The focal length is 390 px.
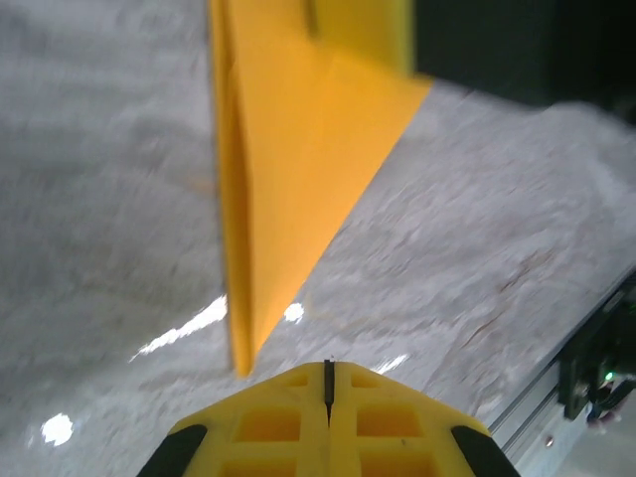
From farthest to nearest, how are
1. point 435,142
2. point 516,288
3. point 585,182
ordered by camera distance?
point 585,182 → point 516,288 → point 435,142

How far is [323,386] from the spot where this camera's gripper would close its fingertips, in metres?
0.017

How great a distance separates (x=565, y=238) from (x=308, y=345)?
0.223m

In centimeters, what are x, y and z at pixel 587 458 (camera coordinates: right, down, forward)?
(26.1, 21.6, 38.0)

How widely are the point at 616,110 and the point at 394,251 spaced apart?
0.089 meters

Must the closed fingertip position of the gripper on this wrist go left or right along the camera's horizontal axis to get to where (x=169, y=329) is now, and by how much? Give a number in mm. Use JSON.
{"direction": "left", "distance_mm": 45}

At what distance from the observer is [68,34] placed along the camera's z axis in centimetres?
8.5

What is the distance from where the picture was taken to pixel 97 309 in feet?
0.321

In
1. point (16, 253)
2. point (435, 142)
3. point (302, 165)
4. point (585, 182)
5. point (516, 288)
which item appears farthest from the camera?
point (585, 182)

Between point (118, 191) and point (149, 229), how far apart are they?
0.040 ft

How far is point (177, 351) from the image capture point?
112 mm

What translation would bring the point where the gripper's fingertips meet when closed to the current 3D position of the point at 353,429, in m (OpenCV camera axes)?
(0.004, -0.004, -0.030)

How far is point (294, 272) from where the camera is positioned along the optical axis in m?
0.133

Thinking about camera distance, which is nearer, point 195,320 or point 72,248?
point 72,248

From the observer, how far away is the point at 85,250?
0.094 meters

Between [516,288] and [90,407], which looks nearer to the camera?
[90,407]

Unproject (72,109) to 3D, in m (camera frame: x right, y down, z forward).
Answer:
(-0.057, -0.029, 0.088)

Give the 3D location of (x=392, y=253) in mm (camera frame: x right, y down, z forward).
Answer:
(29, 6, 163)

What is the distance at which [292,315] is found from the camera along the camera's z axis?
5.36 inches

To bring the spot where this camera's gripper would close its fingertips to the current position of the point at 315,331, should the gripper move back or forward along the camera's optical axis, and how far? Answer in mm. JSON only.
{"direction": "forward", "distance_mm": 51}

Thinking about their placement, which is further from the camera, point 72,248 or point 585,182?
point 585,182

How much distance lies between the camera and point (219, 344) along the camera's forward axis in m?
0.120

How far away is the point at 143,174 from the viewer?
9.9cm

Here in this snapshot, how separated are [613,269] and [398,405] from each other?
377mm

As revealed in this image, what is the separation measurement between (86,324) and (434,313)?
14.7 centimetres

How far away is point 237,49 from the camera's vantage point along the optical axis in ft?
0.351

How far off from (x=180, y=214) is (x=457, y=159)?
128 millimetres
